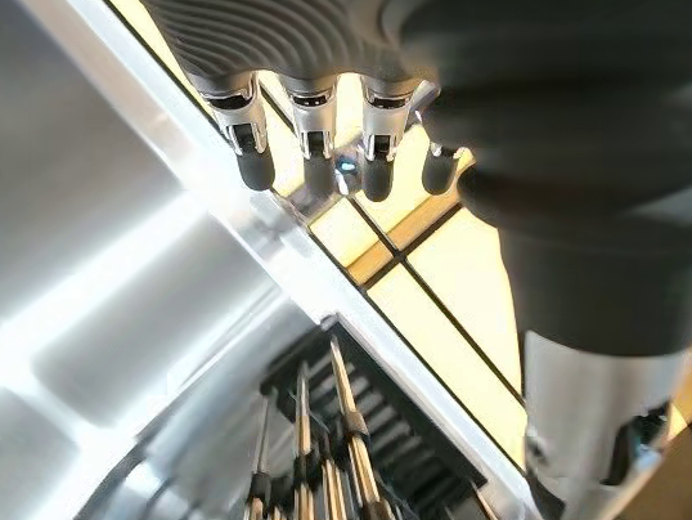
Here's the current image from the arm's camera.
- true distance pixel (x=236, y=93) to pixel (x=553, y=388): 112 mm
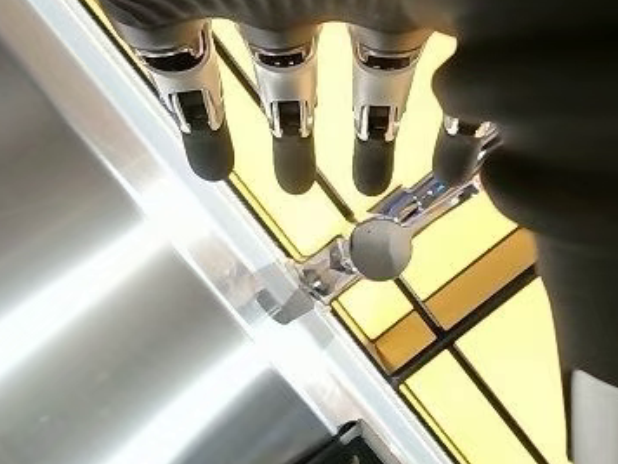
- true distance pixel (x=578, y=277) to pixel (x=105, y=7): 94 mm
